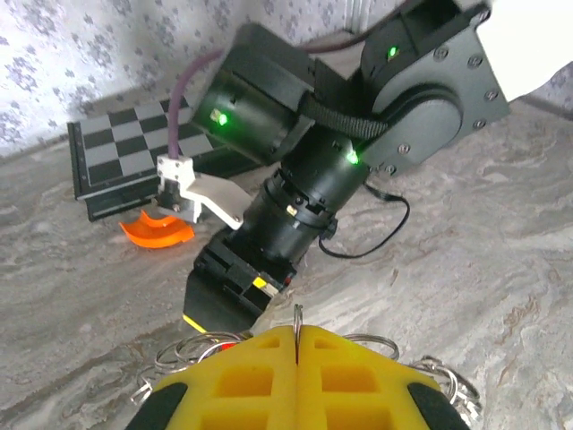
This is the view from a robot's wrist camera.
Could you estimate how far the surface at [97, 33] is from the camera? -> ~54.1 cm
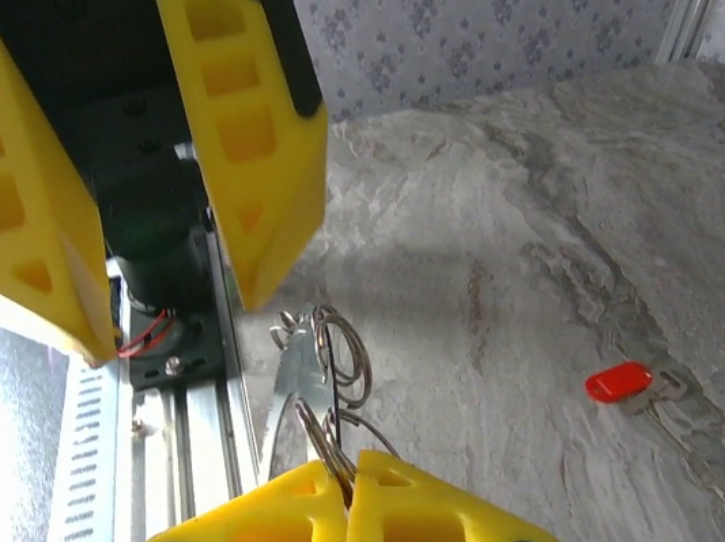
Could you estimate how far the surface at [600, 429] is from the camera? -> ~34.6 cm
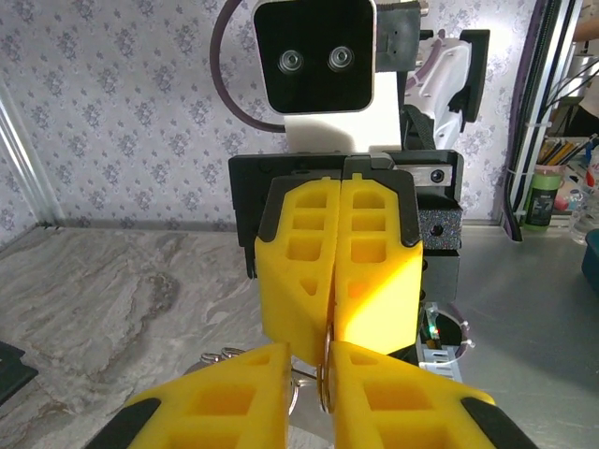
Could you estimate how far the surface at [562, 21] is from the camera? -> ~52.8 cm
